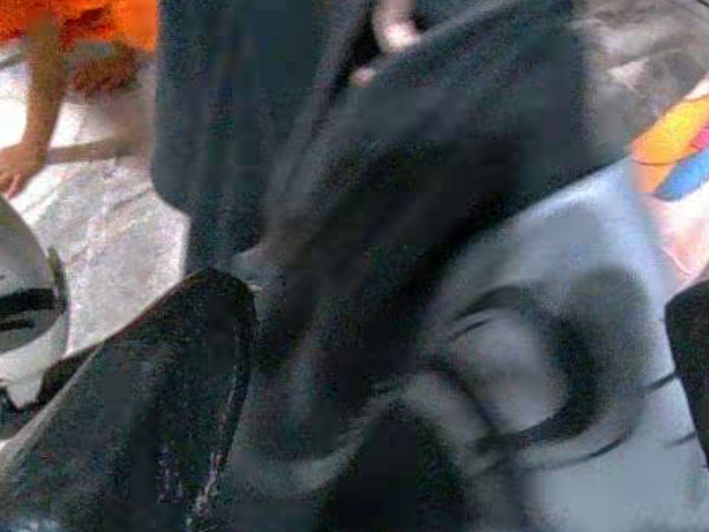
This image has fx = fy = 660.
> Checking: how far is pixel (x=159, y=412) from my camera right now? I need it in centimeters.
6.8 centimeters.
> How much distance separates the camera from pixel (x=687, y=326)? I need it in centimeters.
9.5 centimeters.
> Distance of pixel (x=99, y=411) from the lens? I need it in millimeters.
65 millimeters.
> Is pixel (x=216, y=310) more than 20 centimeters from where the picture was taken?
No.
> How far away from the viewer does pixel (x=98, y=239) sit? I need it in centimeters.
93.8 centimeters.
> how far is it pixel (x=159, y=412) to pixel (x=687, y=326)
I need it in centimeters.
7.5 centimeters.
